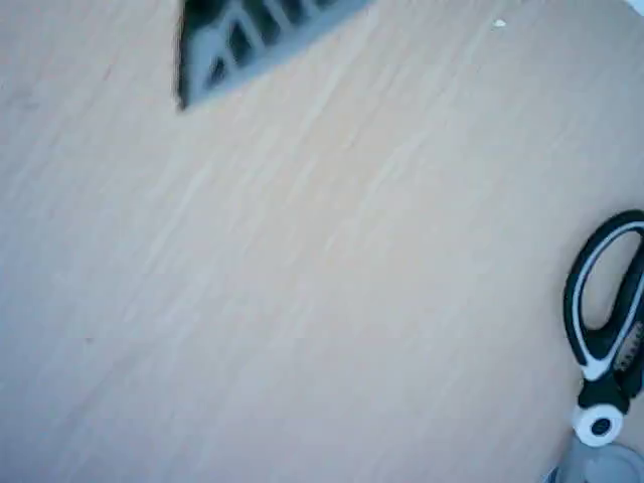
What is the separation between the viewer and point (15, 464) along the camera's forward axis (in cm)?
32.4

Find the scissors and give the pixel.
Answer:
[604, 333]
